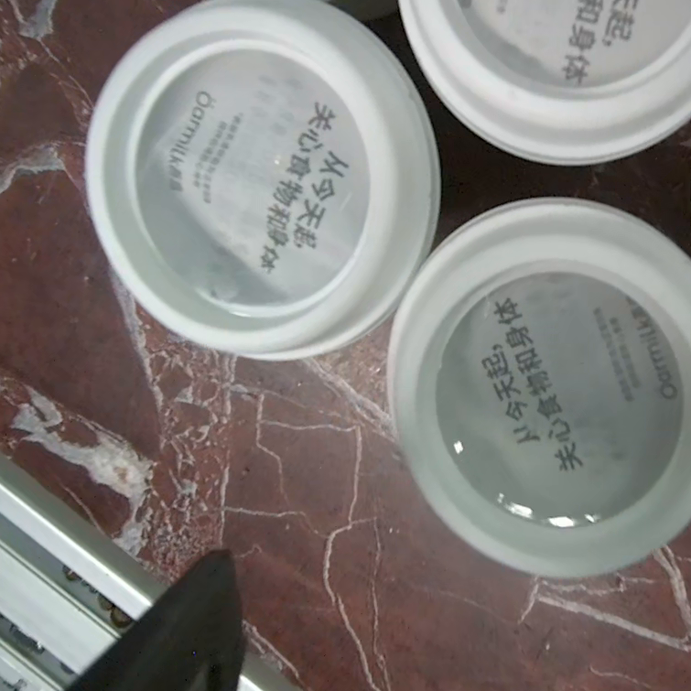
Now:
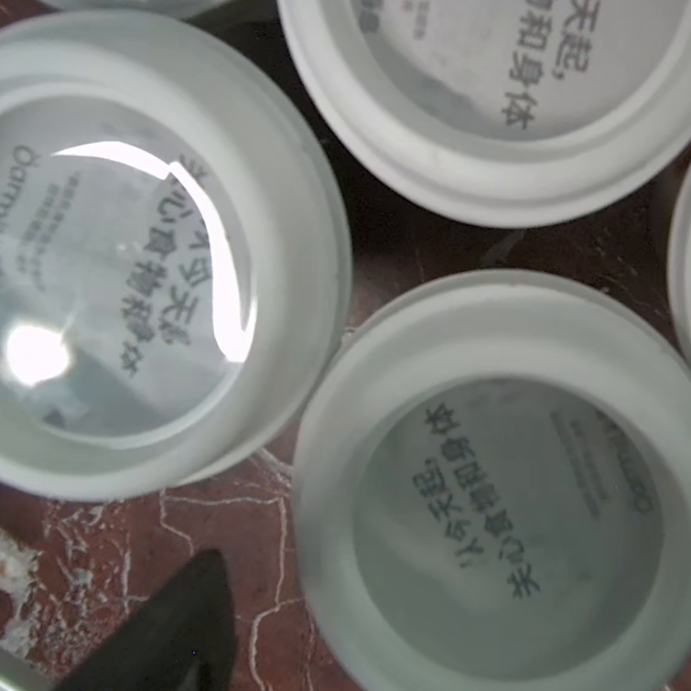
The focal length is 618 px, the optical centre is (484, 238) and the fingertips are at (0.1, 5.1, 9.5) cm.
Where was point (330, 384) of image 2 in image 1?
[420, 281]
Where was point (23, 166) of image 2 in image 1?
[202, 107]
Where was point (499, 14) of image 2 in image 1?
out of view
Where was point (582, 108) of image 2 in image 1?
[624, 66]
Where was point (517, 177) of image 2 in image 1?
[572, 112]
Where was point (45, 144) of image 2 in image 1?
[219, 90]
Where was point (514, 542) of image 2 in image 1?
[561, 423]
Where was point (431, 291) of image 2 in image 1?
[502, 210]
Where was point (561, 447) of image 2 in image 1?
[602, 340]
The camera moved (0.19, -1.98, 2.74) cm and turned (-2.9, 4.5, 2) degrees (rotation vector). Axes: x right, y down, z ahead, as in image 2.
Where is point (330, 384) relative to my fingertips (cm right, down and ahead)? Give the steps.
Same point in image 1: (420, 281)
Lens distortion: small
Without the rotation = (420, 281) rotated by (2.9, -4.5, -2) degrees = (372, 253)
Disparity in y = 253 - 384 = -131 px
Pixels from centre = 253 - 238 = 15 px
Depth = (focal length × move down - pixels from centre × move ahead) / disparity = (618 × (-1.98) - 15 × 2.74) / (-131) = (-1223.64 - 41.1) / (-131) = -1264.74 / (-131) = 9.7 cm
Right of the camera ≈ -2.4 cm
Down from the camera ≈ 2.1 cm
Offset = (right, down, depth) - fingertips = (-2.4, 2.1, 9.7) - (0.1, 5.1, 9.5) = (-2.5, -3.0, 0.2) cm
Between the fingers? no
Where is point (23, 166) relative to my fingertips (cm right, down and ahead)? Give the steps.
Same point in image 1: (202, 107)
Lens distortion: small
Without the rotation = (202, 107) rotated by (2.9, -4.5, -2) degrees = (132, 79)
Disparity in x = 132 - 23 = 109 px
Pixels from centre = 132 - 484 = -352 px
Depth = (focal length × move right - pixels from centre × move ahead) / disparity = (618 × 0.19 - (-352) × 2.74) / 109 = (117.42 - (-964.48)) / 109 = 1081.9 / 109 = 9.9 cm
Right of the camera = (x - centre x) × depth / focal length = (23 - 484) × 9.9 / 618 = -7.4 cm
Down from the camera = (y - centre y) × depth / focal length = (166 - 238) × 9.9 / 618 = -1.2 cm
Offset = (right, down, depth) - fingertips = (-7.4, -1.2, 9.9) - (0.1, 5.1, 9.5) = (-7.5, -6.3, 0.4) cm
Between the fingers? no
